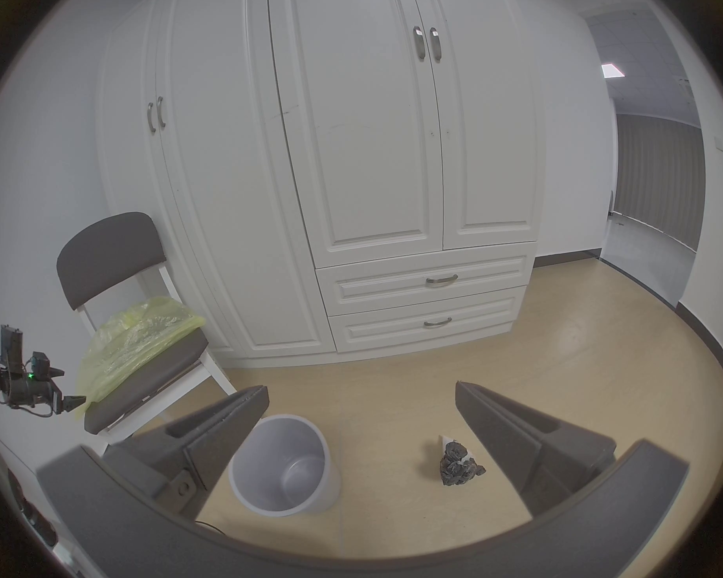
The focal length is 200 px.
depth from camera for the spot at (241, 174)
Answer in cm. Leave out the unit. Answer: 45.1
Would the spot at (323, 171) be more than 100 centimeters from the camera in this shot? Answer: No.
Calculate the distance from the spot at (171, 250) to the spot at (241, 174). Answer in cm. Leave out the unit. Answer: 38.6
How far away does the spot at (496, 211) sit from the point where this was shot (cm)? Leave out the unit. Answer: 54.6
